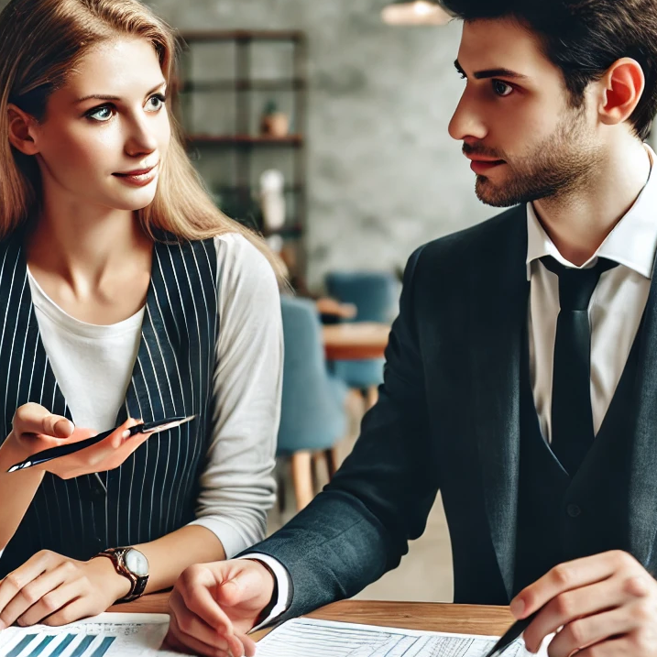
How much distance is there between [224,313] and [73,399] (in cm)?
28

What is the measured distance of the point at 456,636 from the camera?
104 cm

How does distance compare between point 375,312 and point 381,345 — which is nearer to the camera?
point 381,345

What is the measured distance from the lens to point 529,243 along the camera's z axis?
1430 millimetres

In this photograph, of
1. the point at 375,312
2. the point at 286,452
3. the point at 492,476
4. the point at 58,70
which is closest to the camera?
the point at 492,476

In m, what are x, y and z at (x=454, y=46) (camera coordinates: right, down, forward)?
(1.01, -2.24, 8.01)

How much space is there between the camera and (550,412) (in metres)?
1.35

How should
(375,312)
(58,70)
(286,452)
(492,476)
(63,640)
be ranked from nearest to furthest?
(63,640) < (492,476) < (58,70) < (286,452) < (375,312)

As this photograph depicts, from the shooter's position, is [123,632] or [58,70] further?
[58,70]

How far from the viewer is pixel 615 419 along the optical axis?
1.28m

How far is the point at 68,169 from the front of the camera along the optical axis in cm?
163

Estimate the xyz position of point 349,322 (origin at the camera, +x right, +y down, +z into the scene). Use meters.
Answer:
(0.15, -0.05, 7.20)

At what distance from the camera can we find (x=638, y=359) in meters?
1.27

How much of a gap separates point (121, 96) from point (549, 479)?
879 millimetres

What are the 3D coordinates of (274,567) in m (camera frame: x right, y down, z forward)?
(-0.06, 0.27, 1.12)

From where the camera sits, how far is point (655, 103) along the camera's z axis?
146 cm

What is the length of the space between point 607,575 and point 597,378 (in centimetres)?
47

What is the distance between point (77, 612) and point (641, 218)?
873 mm

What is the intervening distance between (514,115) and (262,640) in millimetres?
771

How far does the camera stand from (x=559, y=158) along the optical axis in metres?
1.37

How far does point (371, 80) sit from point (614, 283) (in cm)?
712

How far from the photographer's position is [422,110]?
821 cm

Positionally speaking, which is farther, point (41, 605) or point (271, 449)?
point (271, 449)
